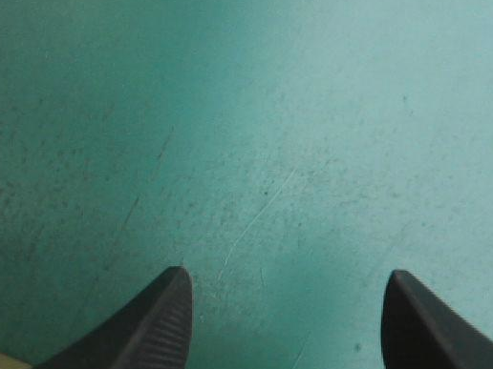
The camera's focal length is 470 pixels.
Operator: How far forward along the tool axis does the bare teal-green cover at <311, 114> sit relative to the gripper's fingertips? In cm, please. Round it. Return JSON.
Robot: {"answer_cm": 22}
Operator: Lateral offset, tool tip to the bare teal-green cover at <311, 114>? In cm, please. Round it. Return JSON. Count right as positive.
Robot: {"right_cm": 2}
